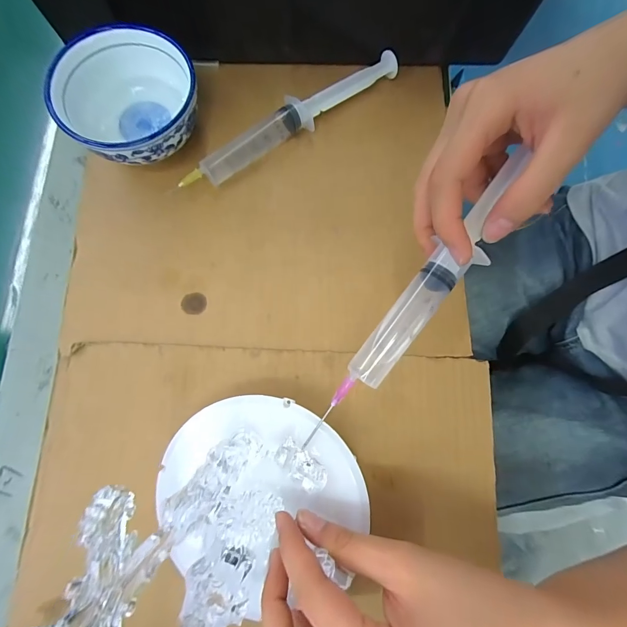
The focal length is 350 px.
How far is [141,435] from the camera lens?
0.232 m

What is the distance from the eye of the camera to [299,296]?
0.267 metres

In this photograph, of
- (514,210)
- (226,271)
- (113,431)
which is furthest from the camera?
(226,271)

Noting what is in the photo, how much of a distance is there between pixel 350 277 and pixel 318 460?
0.135m

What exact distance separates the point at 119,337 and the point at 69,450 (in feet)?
0.259

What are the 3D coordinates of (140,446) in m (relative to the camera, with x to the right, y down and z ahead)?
(-0.112, 0.086, 0.229)

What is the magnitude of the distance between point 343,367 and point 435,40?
0.279 metres

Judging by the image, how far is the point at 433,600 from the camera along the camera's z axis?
0.147 meters

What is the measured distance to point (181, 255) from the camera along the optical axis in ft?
0.881

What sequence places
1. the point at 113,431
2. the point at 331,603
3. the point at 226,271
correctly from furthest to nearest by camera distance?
the point at 226,271 > the point at 113,431 > the point at 331,603

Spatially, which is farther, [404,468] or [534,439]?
[534,439]

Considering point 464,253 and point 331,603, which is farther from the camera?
point 464,253

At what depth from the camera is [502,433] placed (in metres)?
0.343

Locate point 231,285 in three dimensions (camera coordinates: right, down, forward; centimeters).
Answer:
(-6.2, -2.2, 26.8)

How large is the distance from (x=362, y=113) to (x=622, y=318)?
31.1cm

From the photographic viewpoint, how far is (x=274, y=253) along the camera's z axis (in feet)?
0.904

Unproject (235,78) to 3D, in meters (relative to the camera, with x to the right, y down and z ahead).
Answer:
(-0.070, -0.212, 0.317)

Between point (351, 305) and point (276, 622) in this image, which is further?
point (351, 305)

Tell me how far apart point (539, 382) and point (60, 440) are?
440 mm

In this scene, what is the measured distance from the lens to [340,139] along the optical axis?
0.297 m

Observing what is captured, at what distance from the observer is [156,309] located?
261 mm

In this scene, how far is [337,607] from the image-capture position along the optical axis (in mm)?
144

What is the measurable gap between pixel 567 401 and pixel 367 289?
26.1 centimetres
